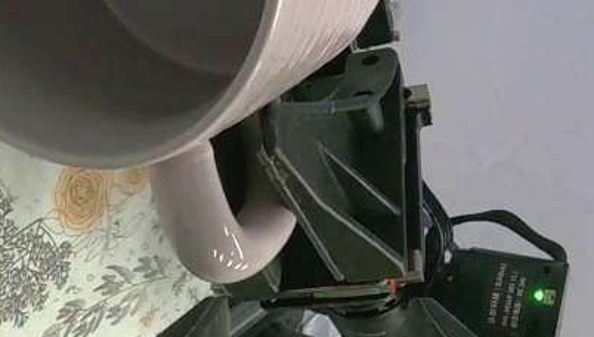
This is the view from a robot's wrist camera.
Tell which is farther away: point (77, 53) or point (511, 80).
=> point (511, 80)
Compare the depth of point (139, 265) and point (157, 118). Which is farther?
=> point (139, 265)
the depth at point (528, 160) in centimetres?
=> around 75.4 cm
